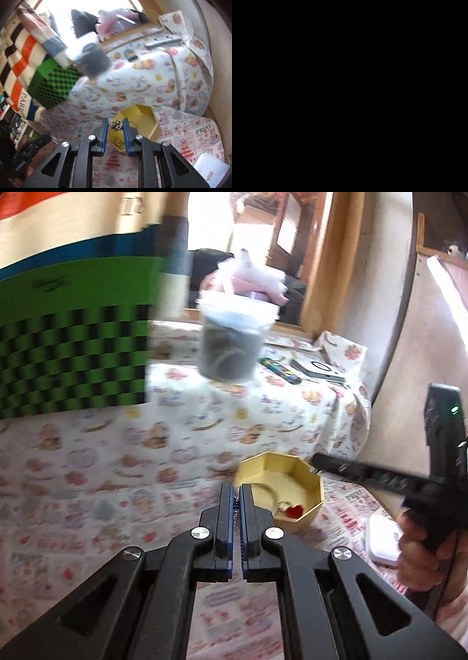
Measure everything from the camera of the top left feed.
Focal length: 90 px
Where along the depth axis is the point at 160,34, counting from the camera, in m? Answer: The point at 160,34 sits about 0.187 meters away.
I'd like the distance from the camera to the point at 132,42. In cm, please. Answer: The depth is 22.2 centimeters.
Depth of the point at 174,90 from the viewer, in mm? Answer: It's roughly 190 millimeters from the lens.
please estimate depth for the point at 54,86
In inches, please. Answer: About 8.0 inches from the camera.
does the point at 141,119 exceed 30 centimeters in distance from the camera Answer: No
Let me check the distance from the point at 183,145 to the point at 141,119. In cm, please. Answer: 13.4 centimeters
